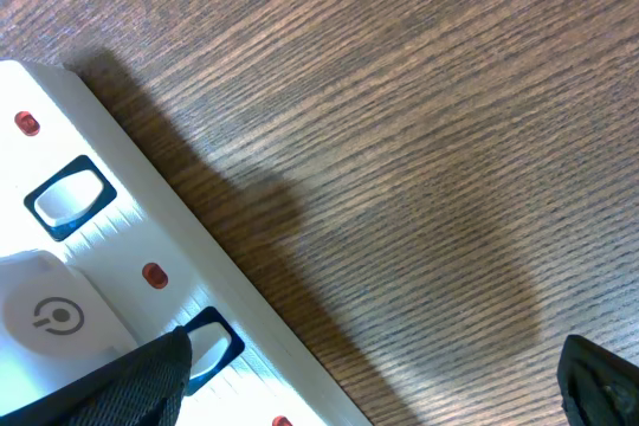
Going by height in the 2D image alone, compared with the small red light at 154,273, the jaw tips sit lower.
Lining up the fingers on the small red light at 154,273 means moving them 6.1 cm left and 1.2 cm up.
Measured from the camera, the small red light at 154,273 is 10.6 cm away.
